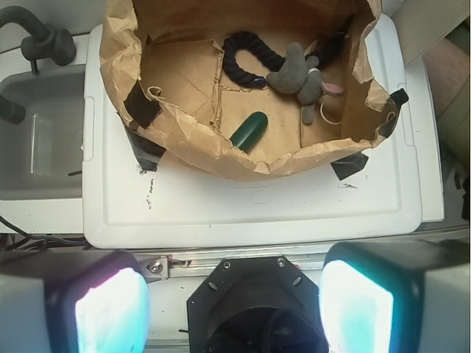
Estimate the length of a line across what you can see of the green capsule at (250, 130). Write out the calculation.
Actual span ~ 2.8 cm
Edge pixels: (242, 123), (260, 139)
Apparent span = sqrt((260 - 242)**2 + (139 - 123)**2) = 24 px
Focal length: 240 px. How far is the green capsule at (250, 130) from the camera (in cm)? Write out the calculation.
Depth = focal length * actual span / apparent span = 240 * 2.8 / 24 = 28.0 cm
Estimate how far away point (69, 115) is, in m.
0.32
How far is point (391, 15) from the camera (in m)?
0.29
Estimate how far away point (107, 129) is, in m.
0.30
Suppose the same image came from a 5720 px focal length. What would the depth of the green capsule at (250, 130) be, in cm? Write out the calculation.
Depth = focal length * actual span / apparent span = 5720 * 2.8 / 24 = 667.3 cm
